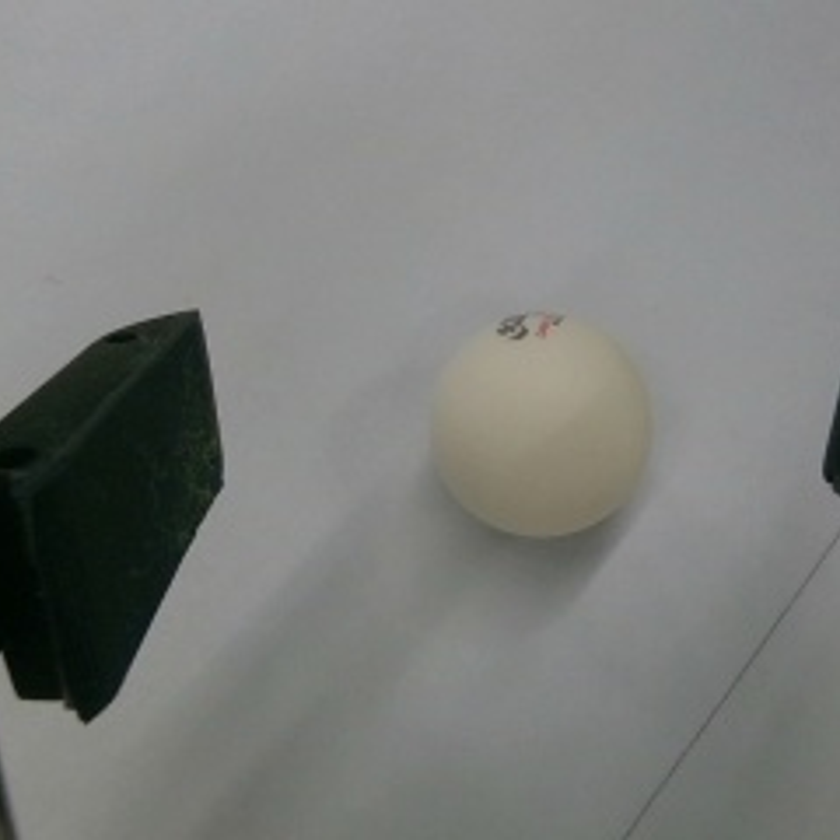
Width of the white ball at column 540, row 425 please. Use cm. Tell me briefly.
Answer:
The estimated width of the white ball at column 540, row 425 is 3.7 cm.
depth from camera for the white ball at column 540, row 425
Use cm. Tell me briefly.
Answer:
The white ball at column 540, row 425 appears at a camera distance of 12.0 cm.
